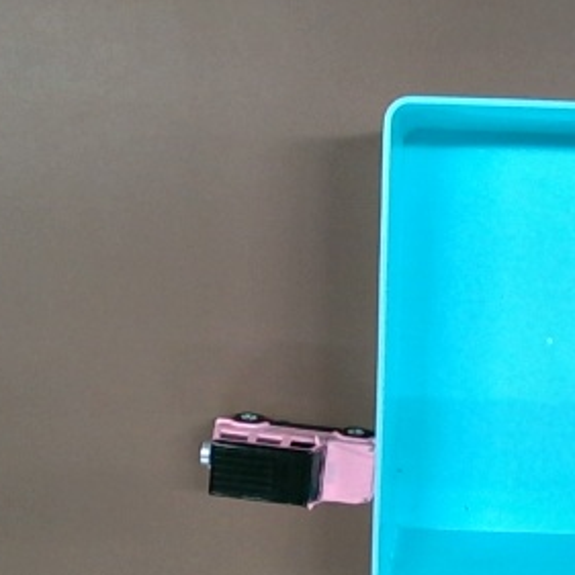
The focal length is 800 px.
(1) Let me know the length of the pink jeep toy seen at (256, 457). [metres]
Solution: 0.122 m.
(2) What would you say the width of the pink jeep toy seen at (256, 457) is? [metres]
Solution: roughly 0.054 m
